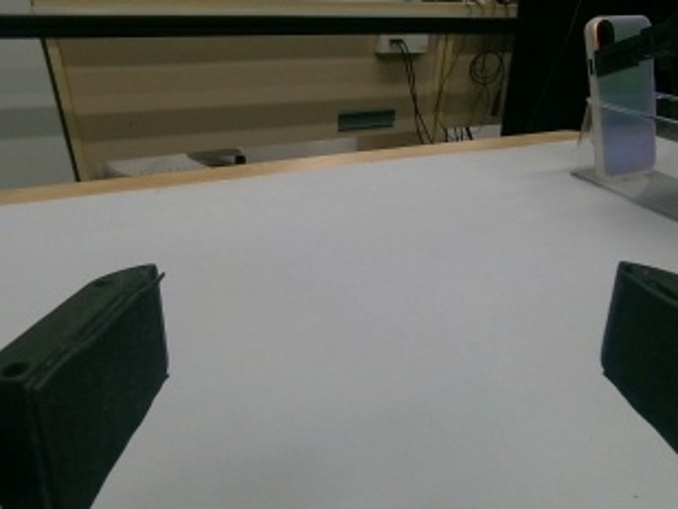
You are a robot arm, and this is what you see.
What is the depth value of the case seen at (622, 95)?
17.3 in or so.
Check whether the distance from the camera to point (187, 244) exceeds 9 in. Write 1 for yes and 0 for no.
1
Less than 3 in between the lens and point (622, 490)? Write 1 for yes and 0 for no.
0
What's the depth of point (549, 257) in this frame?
Around 12.7 in.
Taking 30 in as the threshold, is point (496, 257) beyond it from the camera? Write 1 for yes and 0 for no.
0
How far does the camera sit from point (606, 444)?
The depth is 7.4 in.
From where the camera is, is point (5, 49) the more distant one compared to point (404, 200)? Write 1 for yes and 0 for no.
1
